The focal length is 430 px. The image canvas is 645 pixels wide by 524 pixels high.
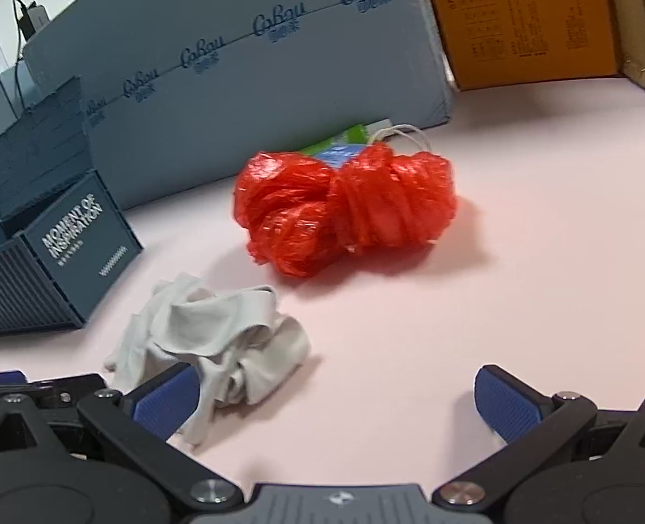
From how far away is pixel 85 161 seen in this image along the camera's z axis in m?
0.35

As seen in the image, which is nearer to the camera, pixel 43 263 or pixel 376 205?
pixel 376 205

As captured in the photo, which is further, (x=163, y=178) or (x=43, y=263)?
(x=163, y=178)

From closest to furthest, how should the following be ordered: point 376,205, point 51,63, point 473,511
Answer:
point 473,511 → point 376,205 → point 51,63

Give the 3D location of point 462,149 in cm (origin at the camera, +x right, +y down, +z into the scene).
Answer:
(11.5, -9.3, 32.9)

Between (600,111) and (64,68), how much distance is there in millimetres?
592

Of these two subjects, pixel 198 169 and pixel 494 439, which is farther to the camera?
pixel 198 169

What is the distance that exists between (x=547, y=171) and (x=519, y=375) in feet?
0.56

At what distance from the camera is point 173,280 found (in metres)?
0.32

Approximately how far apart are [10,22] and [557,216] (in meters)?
3.14

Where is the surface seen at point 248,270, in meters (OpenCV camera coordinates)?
(-0.051, 0.006, 0.288)

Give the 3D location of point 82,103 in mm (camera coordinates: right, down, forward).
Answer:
(-230, -151, 340)

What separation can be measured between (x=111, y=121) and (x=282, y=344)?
41.0 centimetres

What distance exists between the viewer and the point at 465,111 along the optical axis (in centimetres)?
40.0

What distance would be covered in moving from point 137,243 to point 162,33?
22.1cm

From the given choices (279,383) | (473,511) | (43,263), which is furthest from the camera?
(43,263)

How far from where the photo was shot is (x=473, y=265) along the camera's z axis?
0.695 feet

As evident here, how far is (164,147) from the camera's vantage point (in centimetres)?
46.0

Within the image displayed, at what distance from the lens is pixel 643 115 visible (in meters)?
0.28

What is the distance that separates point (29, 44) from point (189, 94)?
26.6 cm

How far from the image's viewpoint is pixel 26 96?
0.48m

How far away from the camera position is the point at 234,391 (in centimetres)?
17.8

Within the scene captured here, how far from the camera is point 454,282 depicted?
0.682ft
